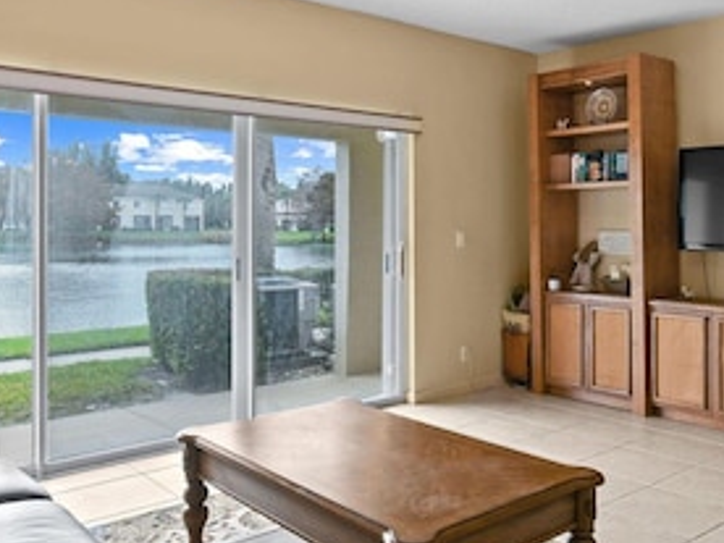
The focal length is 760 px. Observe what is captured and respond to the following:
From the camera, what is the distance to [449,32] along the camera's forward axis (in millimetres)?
5469

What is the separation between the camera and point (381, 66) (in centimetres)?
508

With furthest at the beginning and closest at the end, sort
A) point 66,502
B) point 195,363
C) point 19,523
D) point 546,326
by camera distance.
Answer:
point 546,326 > point 195,363 > point 66,502 > point 19,523

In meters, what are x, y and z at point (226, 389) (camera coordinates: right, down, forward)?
(-0.80, 0.69, 4.64)

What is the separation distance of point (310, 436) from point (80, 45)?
2.36 metres

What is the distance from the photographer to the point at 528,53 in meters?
6.10

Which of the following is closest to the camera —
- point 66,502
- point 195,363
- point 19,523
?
point 19,523

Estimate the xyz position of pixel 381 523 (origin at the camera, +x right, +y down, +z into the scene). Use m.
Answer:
(0.06, 0.65, 2.00)

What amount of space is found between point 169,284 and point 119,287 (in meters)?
0.29

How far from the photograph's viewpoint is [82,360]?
413 centimetres

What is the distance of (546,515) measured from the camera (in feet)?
7.29

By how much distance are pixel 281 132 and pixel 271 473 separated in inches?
112

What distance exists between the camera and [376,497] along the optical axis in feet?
7.14

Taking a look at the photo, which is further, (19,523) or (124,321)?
(124,321)

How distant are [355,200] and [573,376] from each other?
78.7 inches

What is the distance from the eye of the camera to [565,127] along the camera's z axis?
5513 mm

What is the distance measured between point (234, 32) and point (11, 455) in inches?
99.8

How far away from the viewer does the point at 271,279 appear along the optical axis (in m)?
4.80

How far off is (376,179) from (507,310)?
1556 millimetres

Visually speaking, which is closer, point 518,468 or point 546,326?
point 518,468

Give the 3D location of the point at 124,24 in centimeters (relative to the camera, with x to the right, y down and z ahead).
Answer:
(-122, -129, 397)

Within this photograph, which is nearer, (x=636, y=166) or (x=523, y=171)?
(x=636, y=166)

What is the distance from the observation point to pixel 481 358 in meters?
5.90
